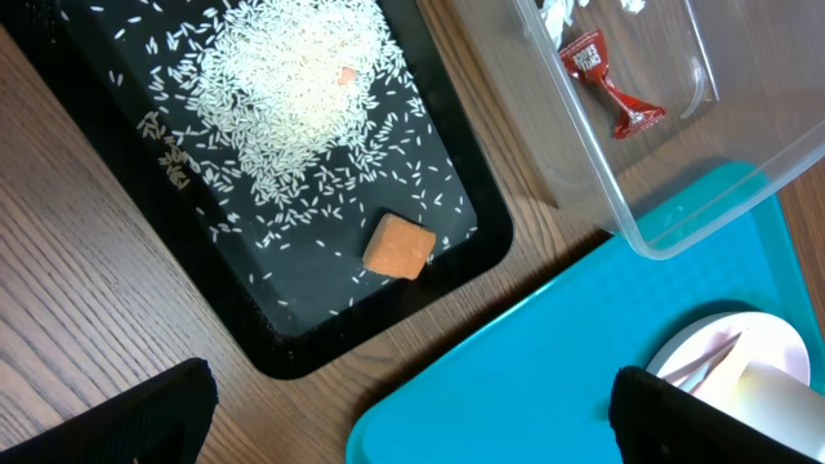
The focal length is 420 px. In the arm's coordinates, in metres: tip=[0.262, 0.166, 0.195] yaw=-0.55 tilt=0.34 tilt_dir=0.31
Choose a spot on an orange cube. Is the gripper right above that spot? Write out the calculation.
Orange cube: pixel (396, 245)
Where the gripper would land: (345, 225)
Gap right in the picture ≈ 0.031 m
Gap up in the picture ≈ -0.010 m
Picture right, in the arm's axes = (cos(yaw), sin(yaw)) = (cos(-0.55), sin(-0.55)) = (0.853, -0.523)
Picture up, in the arm's axes = (-sin(yaw), cos(yaw)) = (0.523, 0.853)
Move = gap right × picture right + gap up × picture up = 0.031 × (0.853, -0.523) + (-0.010) × (0.523, 0.853) = (0.021, -0.025) m
Target = tip + move = (0.262, 0.166) + (0.021, -0.025) = (0.283, 0.141) m
Length of the move = √(0.021² + (-0.025)²) = 0.033 m
Lined up (within 0.02 m)? 0.033 ≥ 0.02, so no
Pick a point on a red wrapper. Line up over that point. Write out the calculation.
Red wrapper: pixel (616, 94)
Where the gripper would land: (345, 225)
Gap right in the picture ≈ 0.188 m
Gap up in the picture ≈ 0.092 m
Picture right, in the arm's axes = (cos(yaw), sin(yaw)) = (cos(-0.55), sin(-0.55)) = (0.853, -0.523)
Picture up, in the arm's axes = (-sin(yaw), cos(yaw)) = (0.523, 0.853)
Move = gap right × picture right + gap up × picture up = 0.188 × (0.853, -0.523) + 0.092 × (0.523, 0.853) = (0.208, -0.020) m
Target = tip + move = (0.262, 0.166) + (0.208, -0.020) = (0.470, 0.146) m
Length of the move = √(0.208² + (-0.020)²) = 0.209 m
Lined up to begin with (within 0.02 m)? 0.209 ≥ 0.02, so no
